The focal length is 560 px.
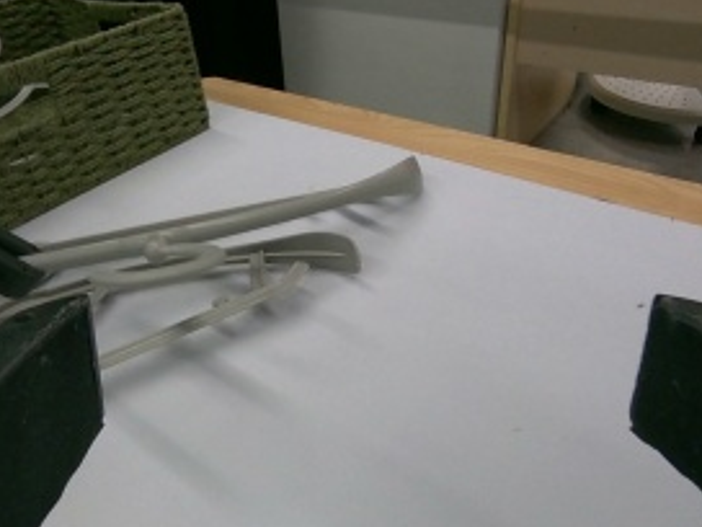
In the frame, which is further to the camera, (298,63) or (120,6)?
(298,63)

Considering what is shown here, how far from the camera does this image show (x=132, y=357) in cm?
31.9

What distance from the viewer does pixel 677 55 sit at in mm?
1265

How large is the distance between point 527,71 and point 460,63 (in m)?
0.190

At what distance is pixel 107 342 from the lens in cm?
33.3

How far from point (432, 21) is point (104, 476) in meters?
1.465

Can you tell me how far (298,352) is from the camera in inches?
12.49

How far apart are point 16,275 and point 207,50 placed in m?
1.338

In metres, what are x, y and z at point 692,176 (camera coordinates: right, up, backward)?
(0.900, 0.227, -1.542)

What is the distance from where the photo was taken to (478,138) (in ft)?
1.745

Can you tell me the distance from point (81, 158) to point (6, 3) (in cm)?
28.2

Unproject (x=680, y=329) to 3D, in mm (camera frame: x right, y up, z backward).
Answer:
(47, -10, -83)

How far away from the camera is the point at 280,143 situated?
53.6cm

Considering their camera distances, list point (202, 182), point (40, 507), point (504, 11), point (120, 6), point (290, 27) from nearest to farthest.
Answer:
point (40, 507) < point (202, 182) < point (120, 6) < point (504, 11) < point (290, 27)

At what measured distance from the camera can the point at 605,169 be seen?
473 mm

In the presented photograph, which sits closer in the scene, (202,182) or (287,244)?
(287,244)

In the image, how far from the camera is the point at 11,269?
29.5 centimetres

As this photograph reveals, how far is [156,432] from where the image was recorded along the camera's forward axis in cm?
27.7

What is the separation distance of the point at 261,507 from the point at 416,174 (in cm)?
29.0

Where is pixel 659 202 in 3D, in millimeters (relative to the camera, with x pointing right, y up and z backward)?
(228, 45, -432)

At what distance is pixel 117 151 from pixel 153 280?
0.195 metres

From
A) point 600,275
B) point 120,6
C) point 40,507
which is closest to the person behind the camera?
point 40,507

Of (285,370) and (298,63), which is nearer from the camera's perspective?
(285,370)
